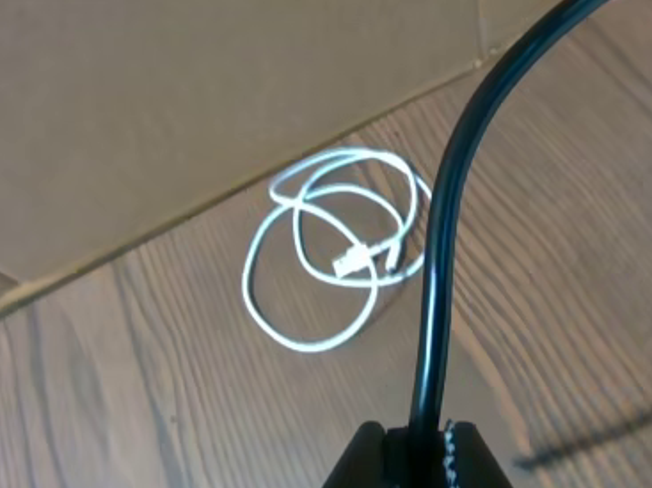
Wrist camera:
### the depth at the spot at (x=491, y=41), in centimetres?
43.2

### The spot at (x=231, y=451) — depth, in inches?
14.1

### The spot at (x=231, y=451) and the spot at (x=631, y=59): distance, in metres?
0.395

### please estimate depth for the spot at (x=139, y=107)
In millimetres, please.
370

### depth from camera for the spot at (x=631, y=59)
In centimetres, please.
40.9

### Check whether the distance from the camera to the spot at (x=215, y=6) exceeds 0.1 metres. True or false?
true

